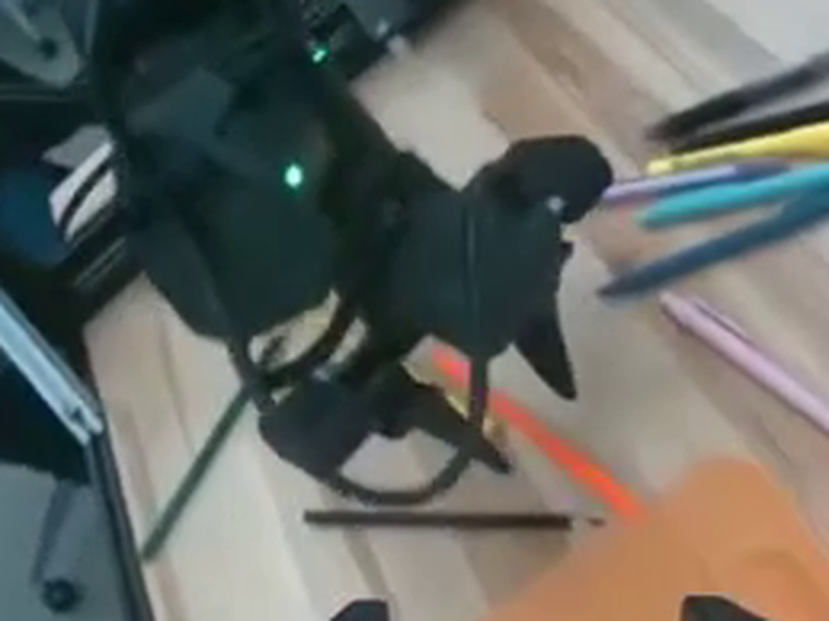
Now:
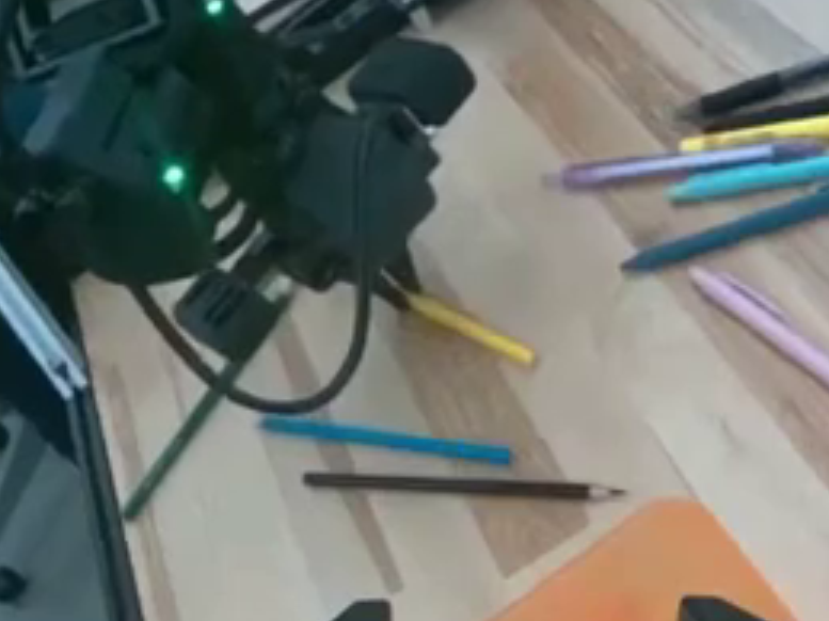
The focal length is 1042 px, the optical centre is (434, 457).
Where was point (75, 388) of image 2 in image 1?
[91, 433]
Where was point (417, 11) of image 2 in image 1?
[394, 40]
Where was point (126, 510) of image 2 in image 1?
[143, 550]
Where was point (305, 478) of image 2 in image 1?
[305, 516]
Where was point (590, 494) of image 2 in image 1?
[571, 524]
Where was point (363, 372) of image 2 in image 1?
hidden
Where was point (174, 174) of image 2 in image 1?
moved
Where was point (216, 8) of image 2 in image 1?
moved
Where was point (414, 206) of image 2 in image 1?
moved
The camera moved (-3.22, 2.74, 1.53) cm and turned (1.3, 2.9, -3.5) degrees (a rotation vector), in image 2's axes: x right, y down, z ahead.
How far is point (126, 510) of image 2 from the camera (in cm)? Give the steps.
Same point in image 1: (143, 550)
Lens distortion: small
With the camera's turn undone = (143, 550) rotated by (-1.3, -2.9, 3.5) degrees = (79, 556)
Shift in x = 79 - 126 = -47 px
Pixels from centre = 79 - 434 = -355 px
Depth = (focal length · move right - pixels from centre · move ahead) / shift = (1042 · (-3.22) - (-355) · 1.53) / (-47) = (-3355.24 - (-543.15)) / (-47) = -2812.09 / (-47) = 59.8 cm
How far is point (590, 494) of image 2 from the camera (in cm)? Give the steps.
Same point in image 1: (571, 524)
Lens distortion: small
With the camera's turn undone = (571, 524) rotated by (-1.3, -2.9, 3.5) degrees = (513, 554)
Shift in x = 513 - 590 = -77 px
Pixels from centre = 513 - 434 = 79 px
Depth = (focal length · move right - pixels from centre · move ahead) / shift = (1042 · (-3.22) - 79 · 1.53) / (-77) = (-3355.24 - 120.87) / (-77) = -3476.11 / (-77) = 45.1 cm
